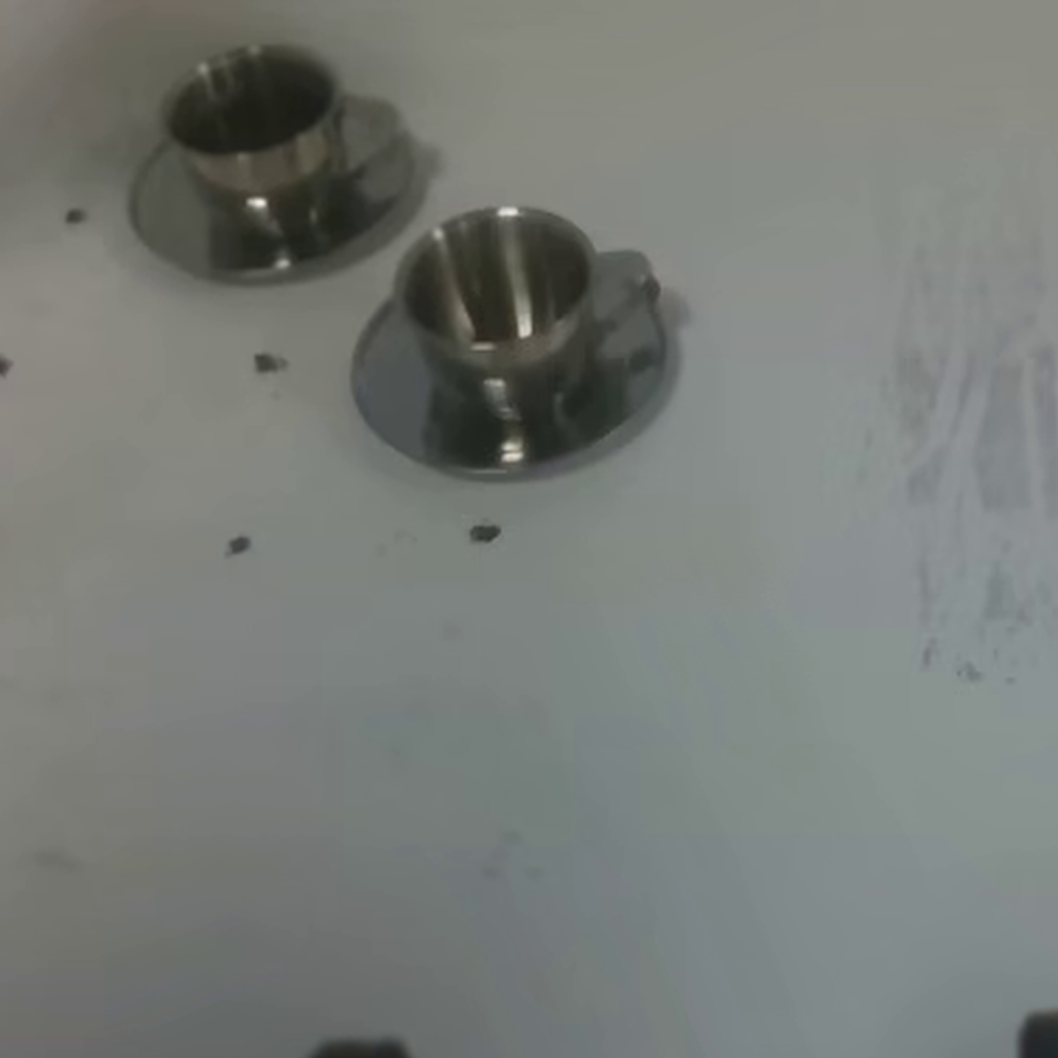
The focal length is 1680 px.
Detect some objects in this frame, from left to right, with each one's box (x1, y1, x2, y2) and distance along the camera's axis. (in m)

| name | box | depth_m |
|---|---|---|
| metal saucer | [129, 95, 423, 283] | 0.549 |
| metal cup | [162, 45, 341, 238] | 0.544 |
| metal saucer | [353, 252, 677, 479] | 0.486 |
| metal cup | [395, 207, 599, 425] | 0.491 |

